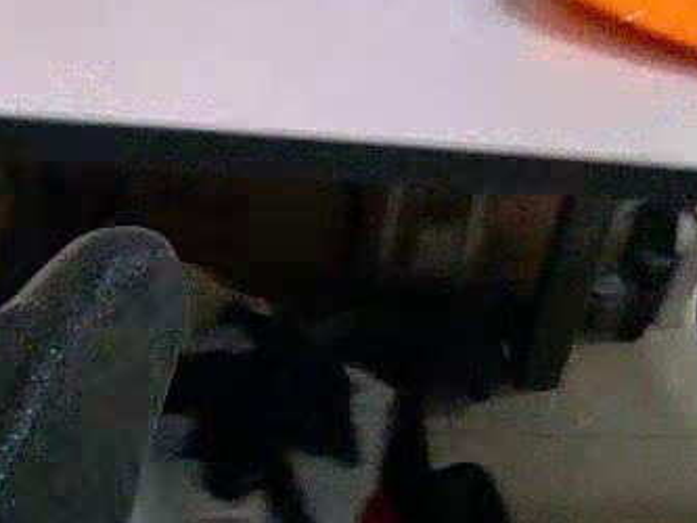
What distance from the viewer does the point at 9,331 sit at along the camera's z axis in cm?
7.2

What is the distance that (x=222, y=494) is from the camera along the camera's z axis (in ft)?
2.50

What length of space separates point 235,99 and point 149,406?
0.24 metres

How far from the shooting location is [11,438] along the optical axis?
0.06m

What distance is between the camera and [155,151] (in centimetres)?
28.9

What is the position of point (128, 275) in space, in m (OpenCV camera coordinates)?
(-0.022, 0.001, 0.085)

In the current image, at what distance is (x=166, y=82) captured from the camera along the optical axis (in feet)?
1.05

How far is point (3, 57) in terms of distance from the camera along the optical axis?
12.65 inches

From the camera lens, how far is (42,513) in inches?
2.59

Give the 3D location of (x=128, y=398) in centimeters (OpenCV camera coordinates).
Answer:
(-2.1, 1.3, 8.4)

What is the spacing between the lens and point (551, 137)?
318 mm

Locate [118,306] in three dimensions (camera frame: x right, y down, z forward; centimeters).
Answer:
(-2.1, 0.4, 8.1)

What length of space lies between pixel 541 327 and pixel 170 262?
116.7 cm

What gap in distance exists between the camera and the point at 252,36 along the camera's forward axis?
37.7 cm

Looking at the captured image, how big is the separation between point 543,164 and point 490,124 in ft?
0.10
